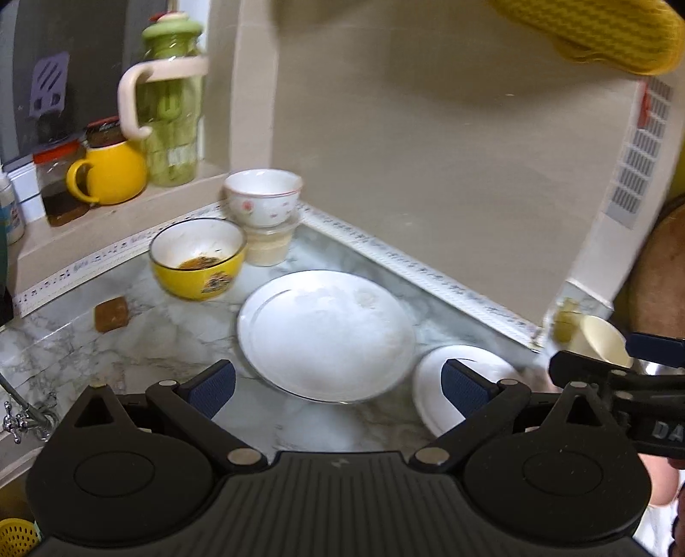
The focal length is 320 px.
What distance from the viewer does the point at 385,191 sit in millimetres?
410

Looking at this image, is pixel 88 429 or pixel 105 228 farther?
pixel 105 228

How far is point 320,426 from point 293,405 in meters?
0.036

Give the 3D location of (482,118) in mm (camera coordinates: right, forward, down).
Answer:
(153, 285, -178)

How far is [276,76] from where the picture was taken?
42.7cm

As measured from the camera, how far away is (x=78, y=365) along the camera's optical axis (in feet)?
0.955

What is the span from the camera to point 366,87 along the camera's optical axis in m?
0.351

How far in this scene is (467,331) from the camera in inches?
15.79

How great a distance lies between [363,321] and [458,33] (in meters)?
0.376

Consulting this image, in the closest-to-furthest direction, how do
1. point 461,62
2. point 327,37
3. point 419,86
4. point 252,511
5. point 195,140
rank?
point 252,511 < point 461,62 < point 419,86 < point 327,37 < point 195,140

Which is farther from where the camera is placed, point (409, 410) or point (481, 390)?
point (409, 410)

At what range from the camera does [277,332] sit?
391mm

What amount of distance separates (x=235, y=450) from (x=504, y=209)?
0.350 meters

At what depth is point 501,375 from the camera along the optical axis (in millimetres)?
365

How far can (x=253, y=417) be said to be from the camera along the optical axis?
0.971 ft

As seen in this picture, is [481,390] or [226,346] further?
[226,346]

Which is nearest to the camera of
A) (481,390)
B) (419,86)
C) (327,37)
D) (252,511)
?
(252,511)

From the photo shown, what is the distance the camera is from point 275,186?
1.577 feet

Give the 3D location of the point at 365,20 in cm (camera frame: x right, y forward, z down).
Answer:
(3.3, 30.1, -33.3)

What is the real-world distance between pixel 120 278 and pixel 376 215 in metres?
0.378

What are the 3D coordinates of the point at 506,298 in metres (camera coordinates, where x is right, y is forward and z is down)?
(0.208, 0.360, 0.016)

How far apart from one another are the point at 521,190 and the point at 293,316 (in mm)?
316

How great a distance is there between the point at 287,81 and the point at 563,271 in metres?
0.464
